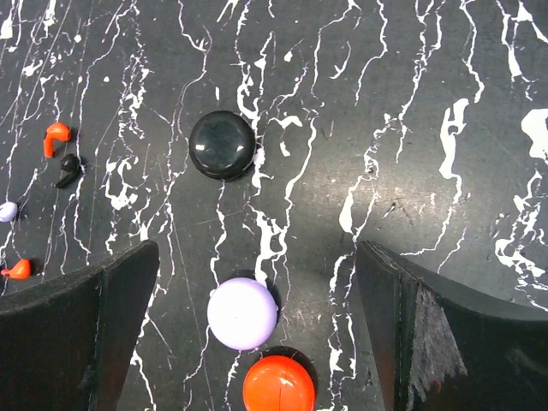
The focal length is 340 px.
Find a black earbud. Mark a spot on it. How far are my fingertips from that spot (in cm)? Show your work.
Where the fingertips would meet: at (256, 246), depth ≈ 14.9 cm
Black earbud: at (69, 163), depth ≈ 27.6 cm
Ahead = object depth − fingertip depth = 27.6 − 14.9 = 12.7 cm
Right of the fingertips ≈ -16.1 cm
Down from the fingertips ≈ -5.4 cm
Straight-line distance = √(ahead² + right² + down²) = √(12.7² + (-16.1)² + (-5.4)²) = 21.2 cm
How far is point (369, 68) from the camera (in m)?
0.23
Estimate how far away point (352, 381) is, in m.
0.23
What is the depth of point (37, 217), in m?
0.29
